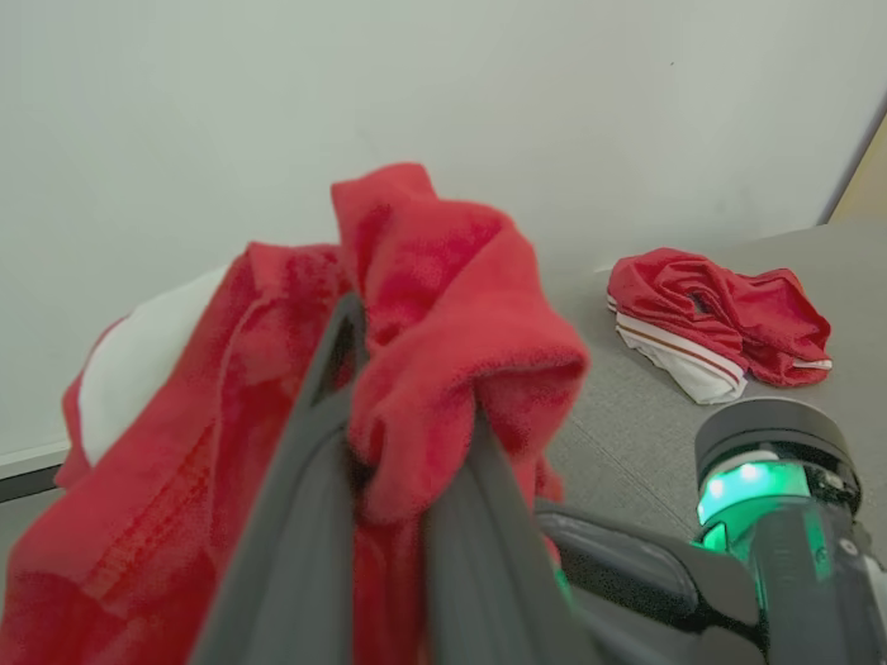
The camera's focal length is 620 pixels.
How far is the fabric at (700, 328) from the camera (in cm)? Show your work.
Actual span ≈ 19.6 cm
Edge pixels: (615, 313), (824, 350)
Apparent span = sqrt((824 - 615)^2 + (350 - 313)^2) = 212 px
Distance = focal length * actual span / apparent span = 620 * 19.6 / 212 = 57.3 cm
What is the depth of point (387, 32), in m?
0.70
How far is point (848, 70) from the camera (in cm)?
128.1
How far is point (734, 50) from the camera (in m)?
1.04
